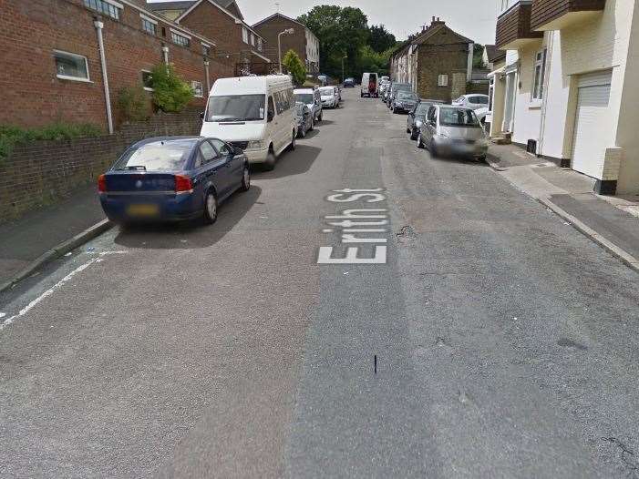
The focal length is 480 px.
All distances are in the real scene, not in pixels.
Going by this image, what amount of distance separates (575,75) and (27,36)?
43.3 feet

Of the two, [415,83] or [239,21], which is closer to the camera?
[239,21]

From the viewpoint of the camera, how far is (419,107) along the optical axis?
19140 millimetres

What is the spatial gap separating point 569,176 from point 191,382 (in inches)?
434

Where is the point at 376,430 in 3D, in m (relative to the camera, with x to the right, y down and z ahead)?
(0.37, 1.24, 3.10)

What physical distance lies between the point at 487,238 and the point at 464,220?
1.00m

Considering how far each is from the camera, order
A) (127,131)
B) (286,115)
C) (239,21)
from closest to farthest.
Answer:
(127,131), (286,115), (239,21)

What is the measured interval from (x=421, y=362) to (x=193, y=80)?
22727 mm

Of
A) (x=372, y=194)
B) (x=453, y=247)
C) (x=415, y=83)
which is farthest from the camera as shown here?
(x=415, y=83)

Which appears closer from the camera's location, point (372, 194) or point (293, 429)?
point (293, 429)

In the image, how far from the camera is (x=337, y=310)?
4.89m

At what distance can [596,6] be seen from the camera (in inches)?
414

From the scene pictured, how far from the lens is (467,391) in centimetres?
351

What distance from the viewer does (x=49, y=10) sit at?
11625 mm

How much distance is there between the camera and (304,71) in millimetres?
53624

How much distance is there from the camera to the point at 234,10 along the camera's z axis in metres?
51.5

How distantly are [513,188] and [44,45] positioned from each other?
11.5m

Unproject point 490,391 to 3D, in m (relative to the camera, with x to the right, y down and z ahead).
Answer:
(1.26, 1.12, 3.50)

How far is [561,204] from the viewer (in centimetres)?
926

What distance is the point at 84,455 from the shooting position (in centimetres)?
295

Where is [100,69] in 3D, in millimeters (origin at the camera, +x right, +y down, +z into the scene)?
(-6452, -5014, 14031)

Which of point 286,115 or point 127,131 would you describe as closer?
point 127,131

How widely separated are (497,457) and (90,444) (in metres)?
2.54
